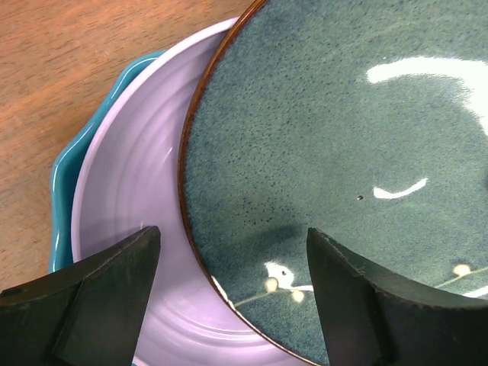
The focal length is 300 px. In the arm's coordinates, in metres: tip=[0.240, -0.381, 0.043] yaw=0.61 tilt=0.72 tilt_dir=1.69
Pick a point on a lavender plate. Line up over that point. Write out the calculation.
Lavender plate: at (130, 207)
Where the gripper would land: (232, 234)
Gap right in the picture ≈ -0.046 m
Gap up in the picture ≈ 0.015 m
Picture right, in the arm's axes = (cos(yaw), sin(yaw)) = (cos(0.61), sin(0.61)) = (0.820, 0.573)
Picture up, in the arm's axes = (-sin(yaw), cos(yaw)) = (-0.573, 0.820)
Move = gap right * picture right + gap up * picture up = -0.046 * (0.820, 0.573) + 0.015 * (-0.573, 0.820) = (-0.046, -0.014) m
New position = tip + move = (0.240, -0.381) + (-0.046, -0.014) = (0.194, -0.395) m
Length of the move = sqrt((-0.046)^2 + (-0.014)^2) = 0.048 m
Lined up before the move (within 0.02 m)? 0.048 >= 0.02, so no
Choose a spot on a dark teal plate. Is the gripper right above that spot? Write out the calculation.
Dark teal plate: at (328, 152)
Where the gripper would land: (232, 234)
Gap right in the picture ≈ 0.043 m
Gap up in the picture ≈ 0.041 m
Picture right, in the arm's axes = (cos(yaw), sin(yaw)) = (cos(0.61), sin(0.61)) = (0.820, 0.573)
Picture up, in the arm's axes = (-sin(yaw), cos(yaw)) = (-0.573, 0.820)
Move = gap right * picture right + gap up * picture up = 0.043 * (0.820, 0.573) + 0.041 * (-0.573, 0.820) = (0.012, 0.058) m
New position = tip + move = (0.240, -0.381) + (0.012, 0.058) = (0.252, -0.323) m
Length of the move = sqrt(0.012^2 + 0.058^2) = 0.059 m
Lined up (within 0.02 m)? 0.059 >= 0.02, so no
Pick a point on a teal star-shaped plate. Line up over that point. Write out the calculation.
Teal star-shaped plate: at (63, 184)
Where the gripper would land: (232, 234)
Gap right in the picture ≈ -0.071 m
Gap up in the picture ≈ 0.030 m
Picture right, in the arm's axes = (cos(yaw), sin(yaw)) = (cos(0.61), sin(0.61)) = (0.820, 0.573)
Picture up, in the arm's axes = (-sin(yaw), cos(yaw)) = (-0.573, 0.820)
Move = gap right * picture right + gap up * picture up = -0.071 * (0.820, 0.573) + 0.030 * (-0.573, 0.820) = (-0.075, -0.016) m
New position = tip + move = (0.240, -0.381) + (-0.075, -0.016) = (0.165, -0.397) m
Length of the move = sqrt((-0.075)^2 + (-0.016)^2) = 0.077 m
Lined up before the move (within 0.02 m)? 0.077 >= 0.02, so no
